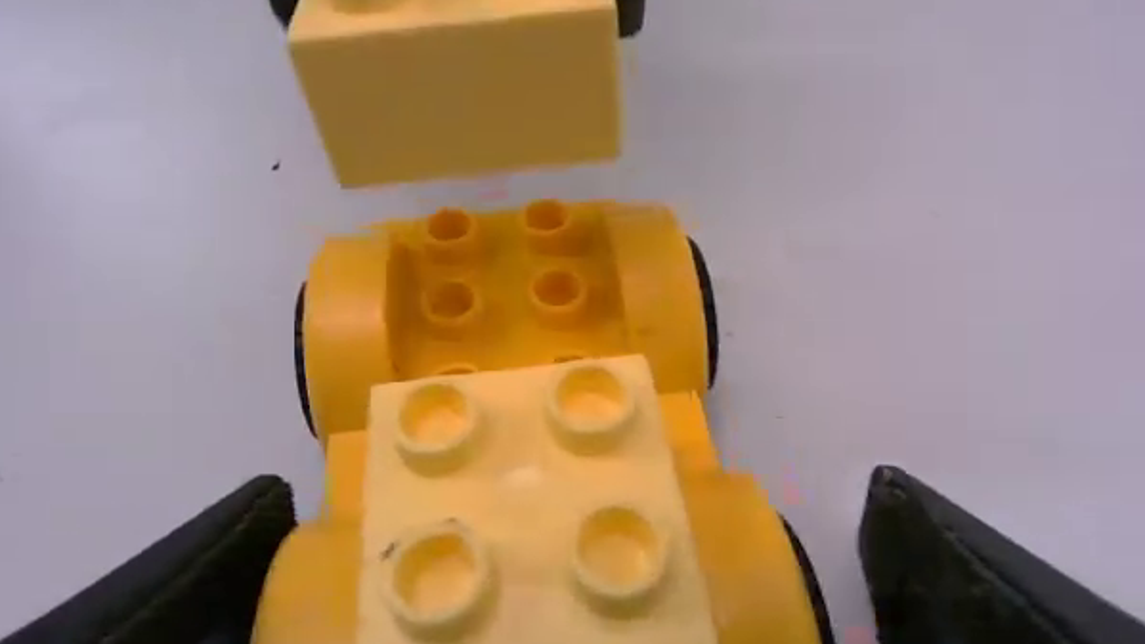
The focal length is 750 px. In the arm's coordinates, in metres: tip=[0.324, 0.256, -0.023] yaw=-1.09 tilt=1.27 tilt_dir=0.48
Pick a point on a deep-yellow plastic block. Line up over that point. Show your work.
Deep-yellow plastic block: pixel (452, 27)
Spot straight below the gripper: (577, 513)
Gap right in the picture ≈ -0.012 m
Gap up in the picture ≈ 0.019 m
Picture right, in the arm's axes = (cos(yaw), sin(yaw)) = (cos(-1.09), sin(-1.09)) = (0.462, -0.887)
Picture up, in the arm's axes = (-sin(yaw), cos(yaw)) = (0.887, 0.462)
Move = gap right · picture right + gap up · picture up = -0.012 · (0.462, -0.887) + 0.019 · (0.887, 0.462) = (0.011, 0.019) m
New position = tip + move = (0.324, 0.256) + (0.011, 0.019) = (0.335, 0.275) m
Length of the move = √(0.011² + 0.019²) = 0.022 m
Lined up to begin with (within 0.02 m)? 0.022 ≥ 0.02, so no
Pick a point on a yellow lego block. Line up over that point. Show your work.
Yellow lego block: pixel (551, 281)
Spot straight below the gripper: (577, 513)
Gap right in the picture ≈ -0.004 m
Gap up in the picture ≈ 0.030 m
Picture right, in the arm's axes = (cos(yaw), sin(yaw)) = (cos(-1.09), sin(-1.09)) = (0.462, -0.887)
Picture up, in the arm's axes = (-sin(yaw), cos(yaw)) = (0.887, 0.462)
Move = gap right · picture right + gap up · picture up = -0.004 · (0.462, -0.887) + 0.030 · (0.887, 0.462) = (0.025, 0.017) m
New position = tip + move = (0.324, 0.256) + (0.025, 0.017) = (0.349, 0.273) m
Length of the move = √(0.025² + 0.017²) = 0.030 m
Lined up to begin with (within 0.02 m)? 0.030 ≥ 0.02, so no
